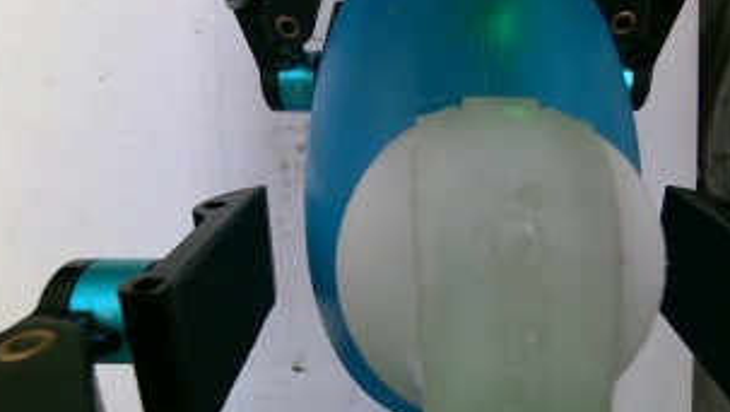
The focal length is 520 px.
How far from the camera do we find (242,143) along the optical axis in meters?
0.345

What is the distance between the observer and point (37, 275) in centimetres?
37.2

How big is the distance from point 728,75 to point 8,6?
18.82 inches

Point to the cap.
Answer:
(509, 280)

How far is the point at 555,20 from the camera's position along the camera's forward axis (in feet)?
0.254

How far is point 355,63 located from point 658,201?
0.974 ft

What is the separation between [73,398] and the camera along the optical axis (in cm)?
5.8

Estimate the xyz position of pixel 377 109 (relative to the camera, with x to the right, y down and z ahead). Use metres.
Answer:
(0.002, -0.014, 0.077)

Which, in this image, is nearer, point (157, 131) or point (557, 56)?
point (557, 56)

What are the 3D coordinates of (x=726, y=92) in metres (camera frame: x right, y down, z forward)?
(0.248, -0.078, 0.335)

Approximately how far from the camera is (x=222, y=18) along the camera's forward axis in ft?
1.117

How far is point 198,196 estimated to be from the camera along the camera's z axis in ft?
1.156

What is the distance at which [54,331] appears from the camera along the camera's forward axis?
70 millimetres

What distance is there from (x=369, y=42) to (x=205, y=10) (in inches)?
11.67

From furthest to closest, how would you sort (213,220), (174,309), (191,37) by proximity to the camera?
1. (191,37)
2. (213,220)
3. (174,309)

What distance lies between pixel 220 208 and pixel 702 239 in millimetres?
86

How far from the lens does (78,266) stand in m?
0.084

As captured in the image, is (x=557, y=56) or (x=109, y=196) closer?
(x=557, y=56)
